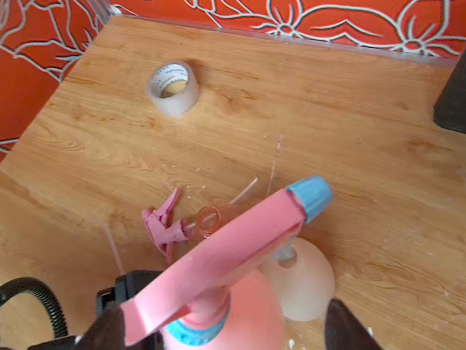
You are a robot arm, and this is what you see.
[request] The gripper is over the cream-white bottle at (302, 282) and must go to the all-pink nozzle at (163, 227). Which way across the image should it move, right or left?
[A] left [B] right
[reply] A
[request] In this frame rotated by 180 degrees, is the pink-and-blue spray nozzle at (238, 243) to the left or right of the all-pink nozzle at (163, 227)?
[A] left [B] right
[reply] A
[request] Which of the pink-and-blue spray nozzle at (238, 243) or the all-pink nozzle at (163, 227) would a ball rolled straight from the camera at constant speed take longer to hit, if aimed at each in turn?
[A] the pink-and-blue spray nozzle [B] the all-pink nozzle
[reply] B
